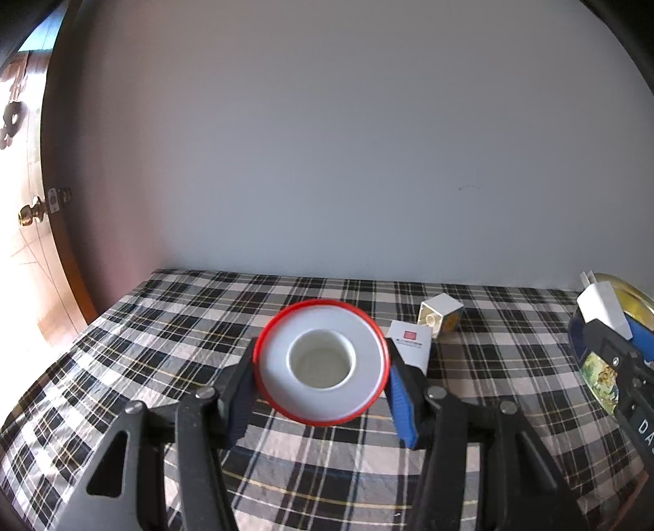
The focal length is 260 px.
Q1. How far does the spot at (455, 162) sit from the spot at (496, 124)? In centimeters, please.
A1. Roughly 8.7 cm.

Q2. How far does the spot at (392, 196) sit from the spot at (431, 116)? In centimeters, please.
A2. Roughly 12.0 cm.

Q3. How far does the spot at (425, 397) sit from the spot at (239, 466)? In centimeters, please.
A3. Roughly 13.7 cm.

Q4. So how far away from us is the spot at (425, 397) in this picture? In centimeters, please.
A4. Roughly 6.9 cm.

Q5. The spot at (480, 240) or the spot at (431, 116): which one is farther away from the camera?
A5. The spot at (480, 240).

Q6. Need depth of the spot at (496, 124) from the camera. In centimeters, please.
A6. Roughly 23.8 cm.

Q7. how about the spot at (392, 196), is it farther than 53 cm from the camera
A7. No.

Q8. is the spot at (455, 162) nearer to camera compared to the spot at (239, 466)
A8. No.

